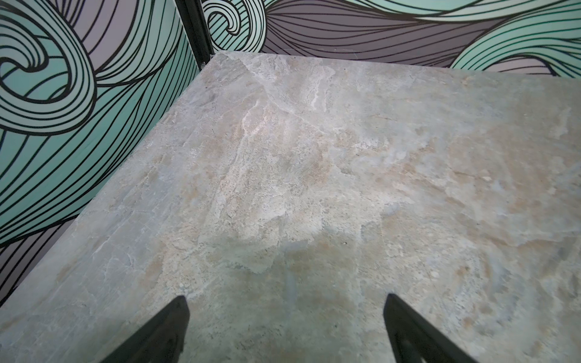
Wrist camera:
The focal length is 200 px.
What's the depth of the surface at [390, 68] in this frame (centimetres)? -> 33.1
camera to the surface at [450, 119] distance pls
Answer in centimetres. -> 25.7
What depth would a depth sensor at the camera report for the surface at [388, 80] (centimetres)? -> 31.1
